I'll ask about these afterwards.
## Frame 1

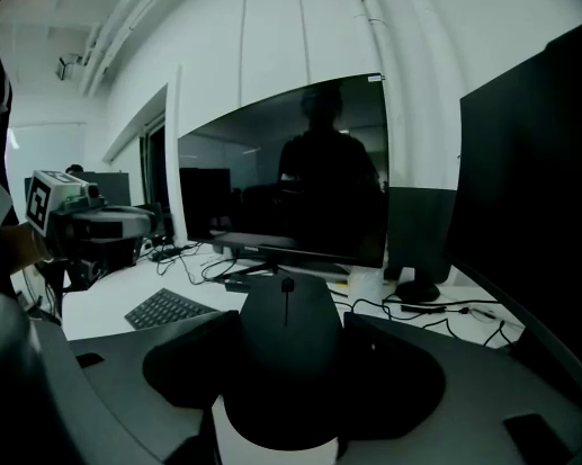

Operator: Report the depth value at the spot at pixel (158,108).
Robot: Roughly 93.9 cm from the viewpoint.
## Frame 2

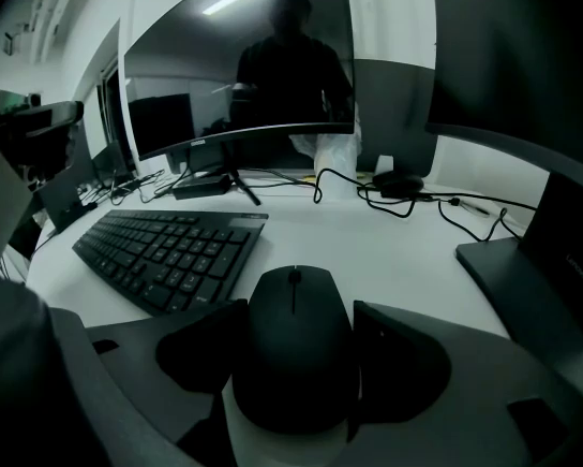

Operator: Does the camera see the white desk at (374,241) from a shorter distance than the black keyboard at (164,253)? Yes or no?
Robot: no
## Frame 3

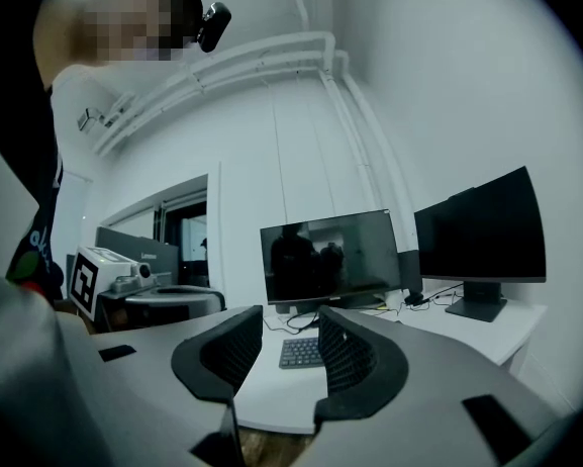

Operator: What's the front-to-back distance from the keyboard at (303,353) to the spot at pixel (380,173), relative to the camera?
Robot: Around 51.1 cm, I think.
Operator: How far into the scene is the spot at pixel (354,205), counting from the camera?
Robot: 90.3 cm from the camera.
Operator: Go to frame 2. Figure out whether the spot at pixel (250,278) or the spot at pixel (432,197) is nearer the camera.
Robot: The closer one is the spot at pixel (250,278).
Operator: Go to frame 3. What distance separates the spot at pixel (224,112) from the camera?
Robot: Looks like 118.2 cm.
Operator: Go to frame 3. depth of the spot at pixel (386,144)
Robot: Depth: 85.0 cm.
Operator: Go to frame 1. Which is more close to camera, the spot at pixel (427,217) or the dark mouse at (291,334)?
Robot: Pretty sure it's the dark mouse at (291,334).
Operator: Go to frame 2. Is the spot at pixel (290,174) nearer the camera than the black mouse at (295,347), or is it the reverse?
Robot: The black mouse at (295,347) is closer to the camera.
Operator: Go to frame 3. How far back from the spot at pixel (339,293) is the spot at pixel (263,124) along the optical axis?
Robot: The spot at pixel (263,124) is farther by 46.7 cm.
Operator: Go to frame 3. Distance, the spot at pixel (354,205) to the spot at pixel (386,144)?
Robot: Roughly 49.8 cm in a straight line.
